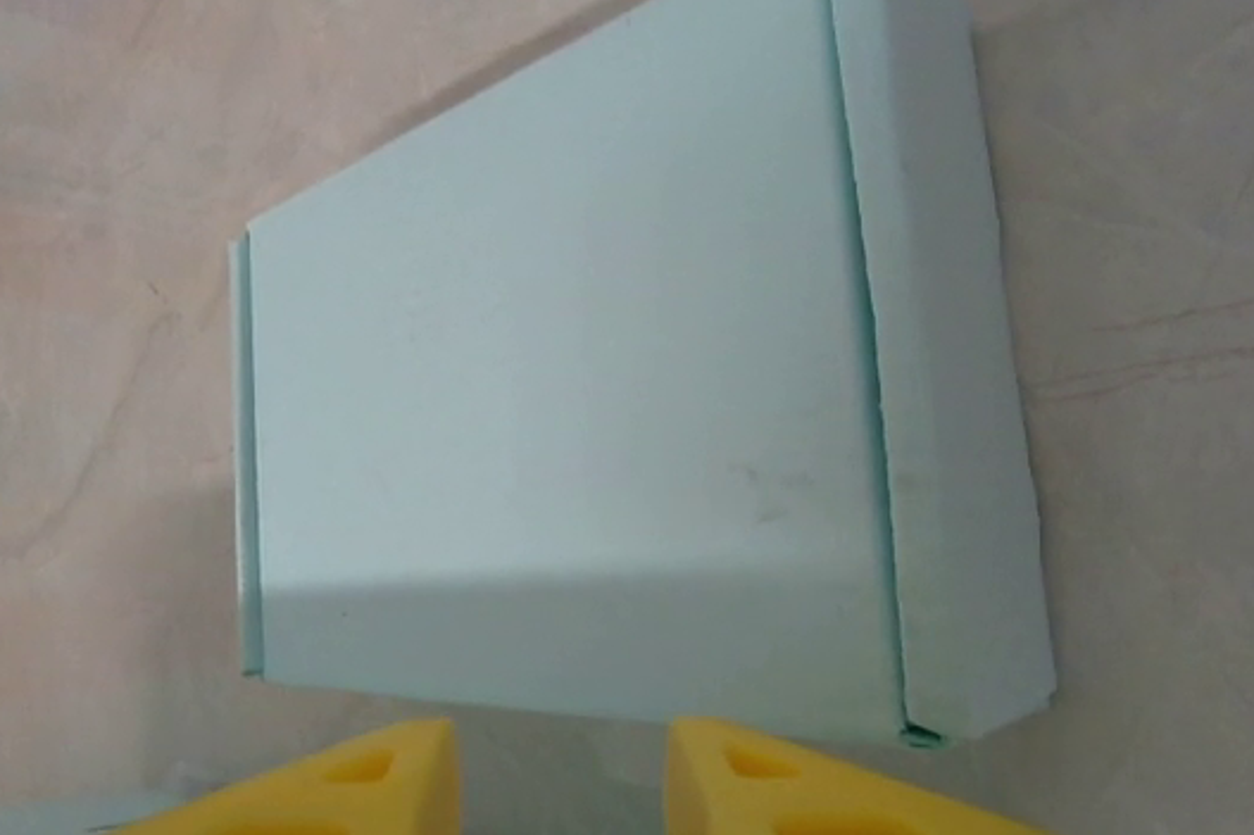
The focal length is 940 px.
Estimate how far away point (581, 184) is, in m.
0.140
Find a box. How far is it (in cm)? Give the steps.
Location: (631, 398)
Edge pixels: (582, 38), (654, 719)
Apparent size = √((654 - 582)² + (719 - 38)²) = 685 px
Physical size ≈ 10.0 cm
Depth = focal length × physical size / apparent size = 940 × 10.0 / 685 = 13.7 cm
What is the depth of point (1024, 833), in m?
0.066
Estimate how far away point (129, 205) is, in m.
0.360
